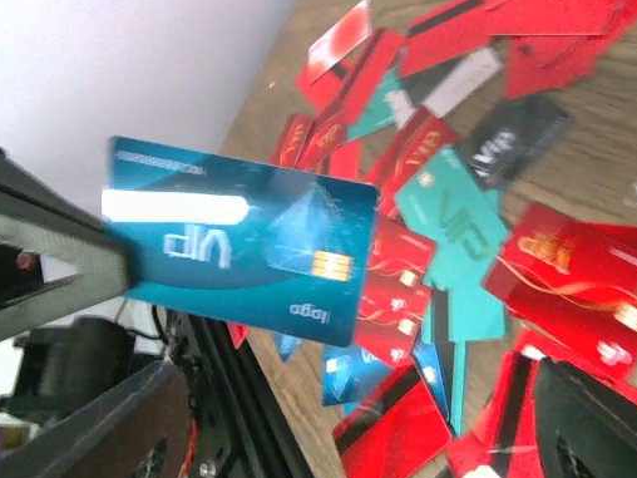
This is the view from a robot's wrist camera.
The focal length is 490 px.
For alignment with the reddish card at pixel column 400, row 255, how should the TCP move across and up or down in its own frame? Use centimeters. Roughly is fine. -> 3 centimeters to the right and 9 centimeters down
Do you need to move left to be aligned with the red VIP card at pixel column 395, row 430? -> no
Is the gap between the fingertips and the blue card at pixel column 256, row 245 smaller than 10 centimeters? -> yes
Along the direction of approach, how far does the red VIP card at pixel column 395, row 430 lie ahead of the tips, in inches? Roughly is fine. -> 5 inches
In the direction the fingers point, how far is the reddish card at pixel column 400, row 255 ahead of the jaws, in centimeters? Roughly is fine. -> 21 centimeters
